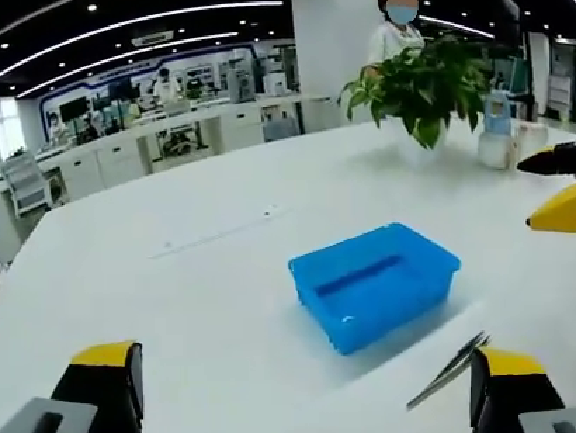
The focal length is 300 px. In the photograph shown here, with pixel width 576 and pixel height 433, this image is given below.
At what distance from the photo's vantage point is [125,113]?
4.41 meters

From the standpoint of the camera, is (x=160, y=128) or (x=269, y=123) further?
(x=269, y=123)

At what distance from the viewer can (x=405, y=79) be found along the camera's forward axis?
0.62 m

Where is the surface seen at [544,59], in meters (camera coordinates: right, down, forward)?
(4.978, -3.050, 3.520)

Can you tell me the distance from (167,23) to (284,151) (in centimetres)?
494.5

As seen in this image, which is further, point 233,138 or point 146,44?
point 146,44

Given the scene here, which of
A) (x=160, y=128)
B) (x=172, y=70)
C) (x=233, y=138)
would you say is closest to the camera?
(x=160, y=128)

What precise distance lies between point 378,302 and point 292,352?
11.5cm

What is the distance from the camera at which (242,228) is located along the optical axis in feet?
1.77

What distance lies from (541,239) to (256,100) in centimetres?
301.8

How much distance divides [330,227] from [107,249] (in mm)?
451

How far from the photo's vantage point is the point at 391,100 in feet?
2.12

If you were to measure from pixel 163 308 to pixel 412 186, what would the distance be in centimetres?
53.7

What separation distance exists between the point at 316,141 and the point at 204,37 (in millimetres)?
5120

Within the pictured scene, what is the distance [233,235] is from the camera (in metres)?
0.52

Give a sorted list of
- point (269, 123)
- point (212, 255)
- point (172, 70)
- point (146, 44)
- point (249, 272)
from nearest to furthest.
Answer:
point (249, 272) < point (212, 255) < point (269, 123) < point (146, 44) < point (172, 70)

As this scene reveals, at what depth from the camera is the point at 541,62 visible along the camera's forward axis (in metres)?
3.61

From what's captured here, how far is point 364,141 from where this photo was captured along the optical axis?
0.98 meters

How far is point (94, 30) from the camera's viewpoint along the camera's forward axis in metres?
3.05

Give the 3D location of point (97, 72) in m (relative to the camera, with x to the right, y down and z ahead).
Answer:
(-3.762, -2.711, 4.369)

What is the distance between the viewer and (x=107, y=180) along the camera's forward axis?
2.22m

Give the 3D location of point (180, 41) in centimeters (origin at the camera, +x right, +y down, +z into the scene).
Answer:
(-208.7, -324.2, 459.9)

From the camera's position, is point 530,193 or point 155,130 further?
point 155,130
